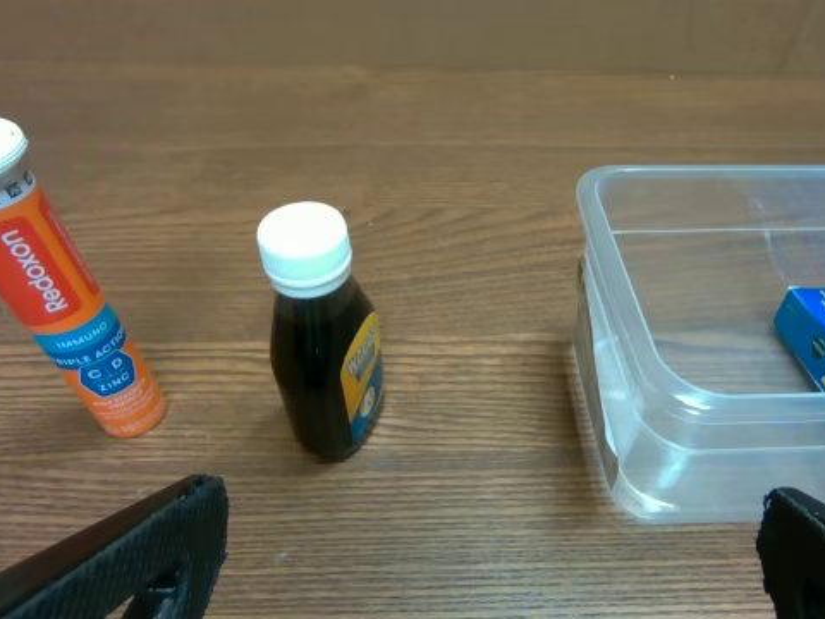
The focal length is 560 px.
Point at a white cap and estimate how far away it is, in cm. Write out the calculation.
Position in the image: (305, 246)
Edges: (262, 258), (347, 242)
Size in pixels = sqrt((347 - 262)**2 + (258 - 242)**2) = 86 px
Actual size ~ 2.7 cm
Depth = focal length * actual size / size in pixels = 560 * 2.7 / 86 = 17.6 cm
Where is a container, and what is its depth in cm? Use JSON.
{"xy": [717, 427], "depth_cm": 17.8}
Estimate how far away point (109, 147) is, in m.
0.431
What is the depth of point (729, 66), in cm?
58.7
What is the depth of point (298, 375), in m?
0.207
